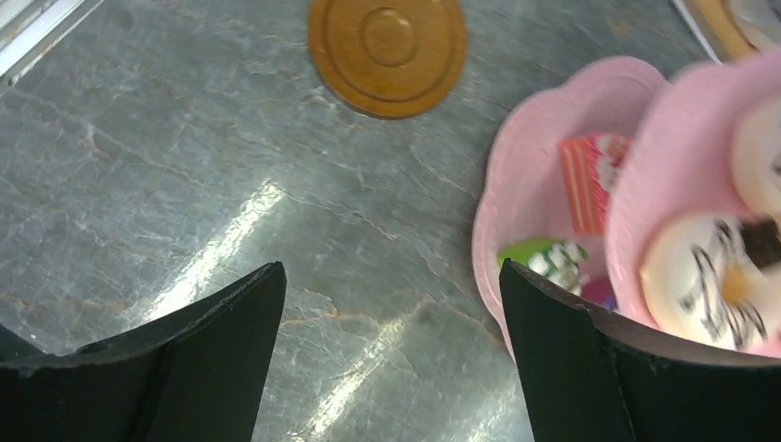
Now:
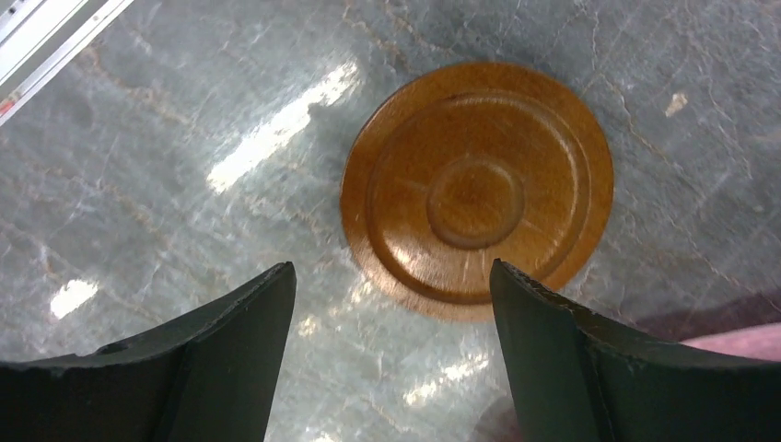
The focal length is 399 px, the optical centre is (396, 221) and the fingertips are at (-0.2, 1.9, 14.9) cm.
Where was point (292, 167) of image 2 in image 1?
[272, 37]
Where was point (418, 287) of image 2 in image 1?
[373, 97]
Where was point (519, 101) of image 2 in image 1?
out of view
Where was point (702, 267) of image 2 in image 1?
[534, 65]
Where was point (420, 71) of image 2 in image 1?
out of view
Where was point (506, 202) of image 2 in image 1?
[407, 35]
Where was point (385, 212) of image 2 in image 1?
[338, 48]
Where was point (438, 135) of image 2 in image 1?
out of view
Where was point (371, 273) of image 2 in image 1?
[342, 95]
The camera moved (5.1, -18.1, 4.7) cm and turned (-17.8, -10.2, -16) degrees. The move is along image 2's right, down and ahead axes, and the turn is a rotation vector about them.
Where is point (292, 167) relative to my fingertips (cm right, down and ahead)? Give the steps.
Same point in image 1: (272, 37)
Lens distortion: small
Without the rotation = (272, 37) rotated by (17.8, 10.2, 16) degrees = (412, -160)
Shift in y = -160 - 167 = -327 px
Pixels from centre = -160 - 221 = -381 px
Depth = (focal length × move down - pixels from centre × move ahead) / shift = (399 × (-18.1) - (-381) × 4.7) / (-327) = (-7221.9 - (-1790.7)) / (-327) = -5431.2 / (-327) = 16.6 cm
Right of the camera = (x - centre x) × depth / focal length = (292 - 396) × 16.6 / 399 = -4.3 cm
Down from the camera = (y - centre y) × depth / focal length = (167 - 221) × 16.6 / 399 = -2.2 cm
Offset = (right, down, depth) - fingertips = (-4.3, -2.2, 16.6) - (-0.2, 1.9, 14.9) = (-4.1, -4.1, 1.7) cm
Between the fingers? no
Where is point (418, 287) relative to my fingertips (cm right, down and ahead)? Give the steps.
Same point in image 1: (373, 97)
Lens distortion: small
Without the rotation = (373, 97) rotated by (17.8, 10.2, 16) degrees = (507, -52)
Shift in y = -52 - 287 = -339 px
Pixels from centre = -52 - 221 = -273 px
Depth = (focal length × move down - pixels from centre × move ahead) / shift = (399 × (-18.1) - (-273) × 4.7) / (-339) = (-7221.9 - (-1283.1)) / (-339) = -5938.8 / (-339) = 17.5 cm
Right of the camera = (x - centre x) × depth / focal length = (418 - 396) × 17.5 / 399 = 1.0 cm
Down from the camera = (y - centre y) × depth / focal length = (287 - 221) × 17.5 / 399 = 2.9 cm
Offset = (right, down, depth) - fingertips = (1.0, 2.9, 17.5) - (-0.2, 1.9, 14.9) = (1.2, 1.0, 2.6) cm
Between the fingers? no
